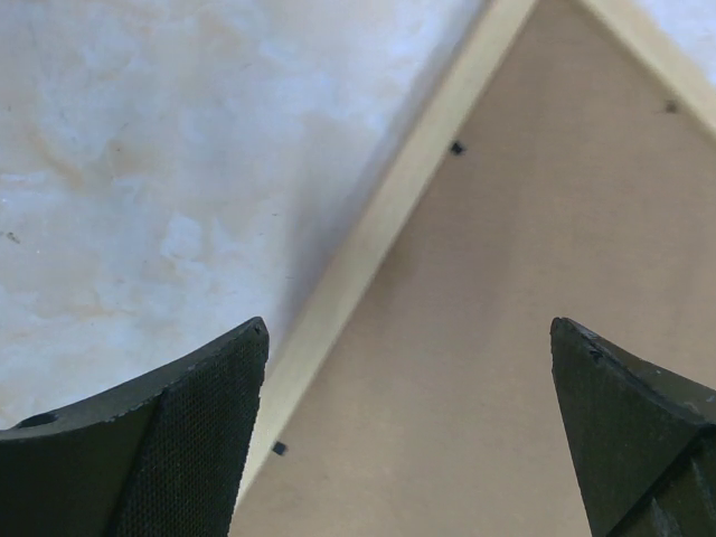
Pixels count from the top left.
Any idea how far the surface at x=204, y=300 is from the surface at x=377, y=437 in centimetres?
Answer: 9.7 centimeters.
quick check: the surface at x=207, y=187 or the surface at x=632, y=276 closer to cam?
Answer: The surface at x=207, y=187.
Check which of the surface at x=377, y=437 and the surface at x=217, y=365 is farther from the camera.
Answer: The surface at x=377, y=437.
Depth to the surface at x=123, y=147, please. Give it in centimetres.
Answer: 18.0 centimeters.
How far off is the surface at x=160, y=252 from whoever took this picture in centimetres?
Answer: 18.8 centimeters.
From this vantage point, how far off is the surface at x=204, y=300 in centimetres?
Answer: 19.4 centimeters.
